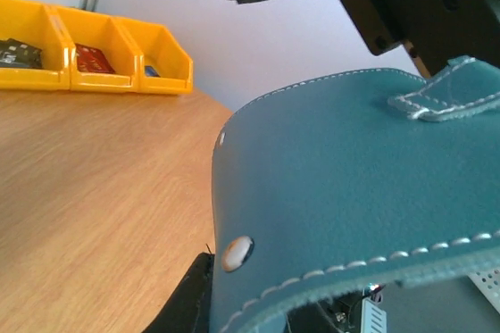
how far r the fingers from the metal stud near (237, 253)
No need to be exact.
Distance is 3 centimeters.
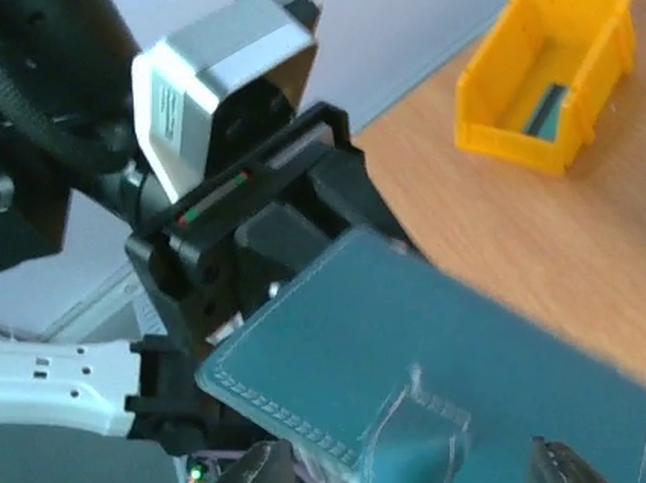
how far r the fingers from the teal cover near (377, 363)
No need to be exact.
Distance is 6 centimeters.
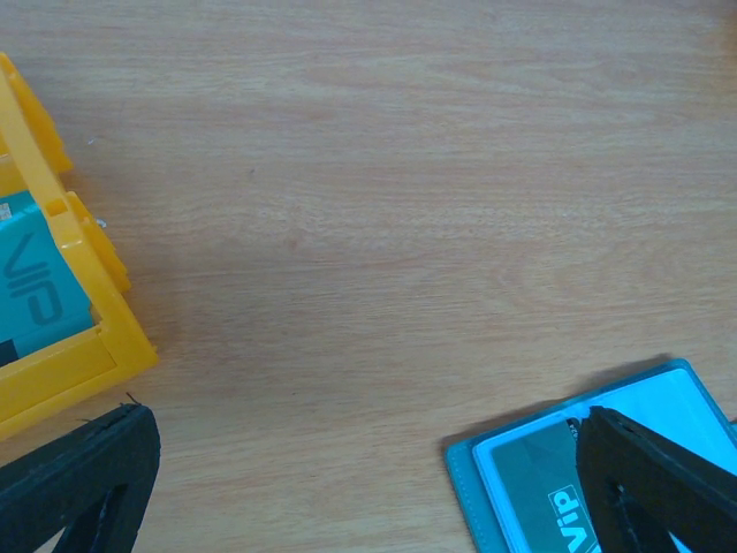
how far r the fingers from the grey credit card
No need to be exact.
Distance is 16 centimeters.
